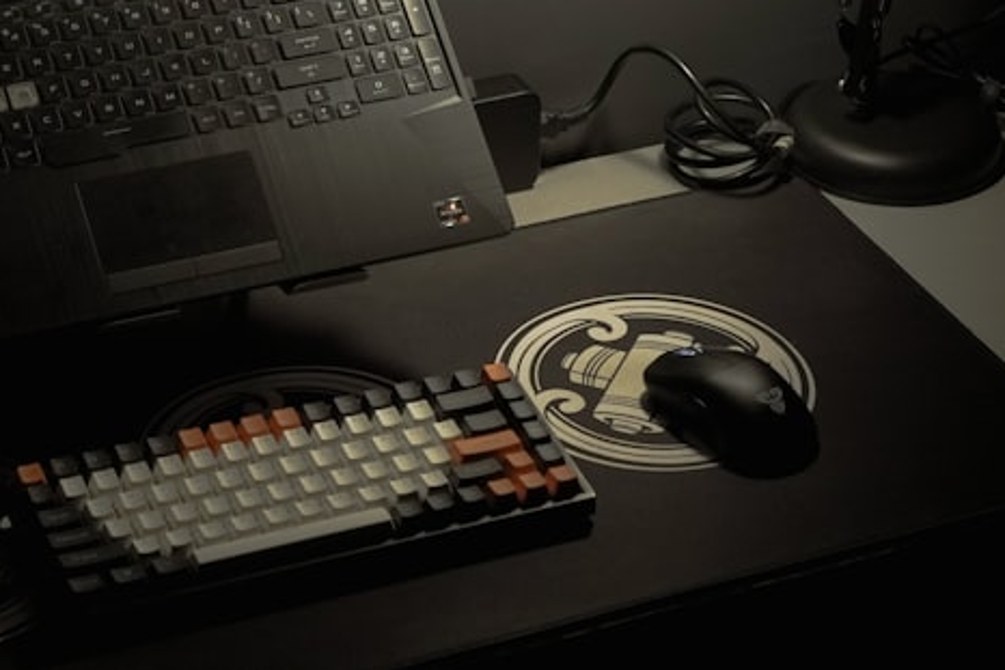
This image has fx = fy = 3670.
Roughly how long would you say the mechanical keyboard @ (303, 490) is? Use m. A rough figure will do. 0.3
What's the spatial distance between the mechanical keyboard @ (303, 490) and the laptop keyboard @ (156, 63)? Use m. A rough figure will do. 0.3
